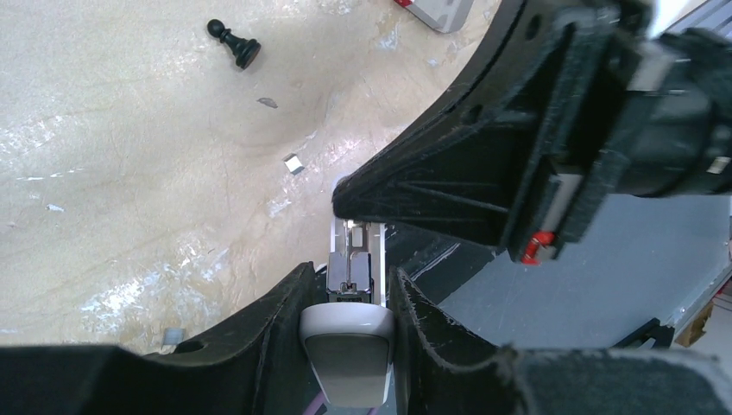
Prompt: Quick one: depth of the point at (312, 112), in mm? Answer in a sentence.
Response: The point at (312, 112) is at a depth of 285 mm.

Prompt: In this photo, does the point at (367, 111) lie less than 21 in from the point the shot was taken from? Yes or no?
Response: Yes

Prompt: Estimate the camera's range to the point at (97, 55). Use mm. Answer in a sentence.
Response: The distance from the camera to the point at (97, 55) is 216 mm.

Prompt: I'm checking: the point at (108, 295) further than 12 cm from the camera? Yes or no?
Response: Yes

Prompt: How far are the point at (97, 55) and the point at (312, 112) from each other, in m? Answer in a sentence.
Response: distance from the point at (97, 55) to the point at (312, 112) is roughly 0.136 m

